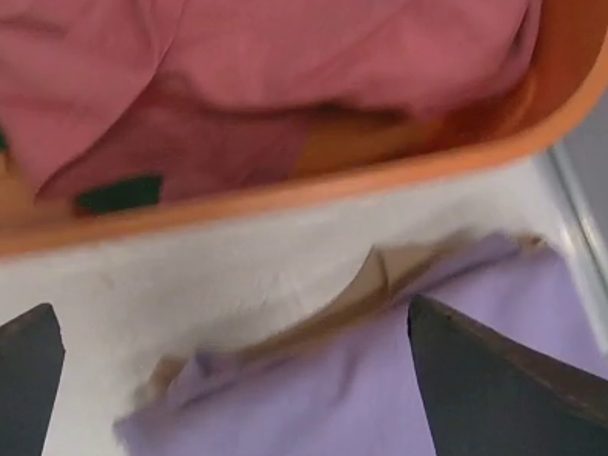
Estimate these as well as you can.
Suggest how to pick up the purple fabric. Pinch an edge and lift gently
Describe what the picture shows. A blurry view from above shows open dark gripper fingers over purple fabric with a tan edge on a pale surface, beside an orange bin containing reddish-pink cloth and a small dark green patch.
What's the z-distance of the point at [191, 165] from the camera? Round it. Approximately 13 inches.
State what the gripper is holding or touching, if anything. Nothing clearly held; its fingers are open over purple fabric
